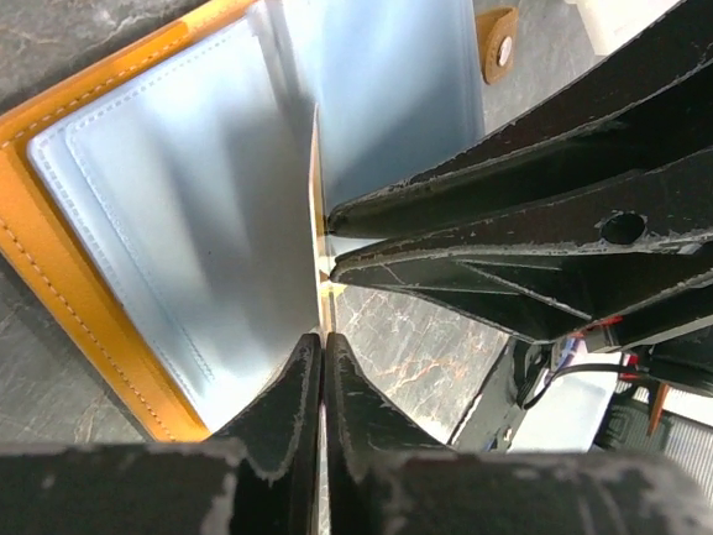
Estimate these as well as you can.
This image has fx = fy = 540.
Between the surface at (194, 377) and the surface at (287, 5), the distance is 102mm.
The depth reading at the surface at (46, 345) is 112mm.
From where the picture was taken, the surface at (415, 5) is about 180mm away.
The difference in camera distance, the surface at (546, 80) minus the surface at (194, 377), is 174mm.
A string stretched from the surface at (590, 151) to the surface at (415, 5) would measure 79mm.
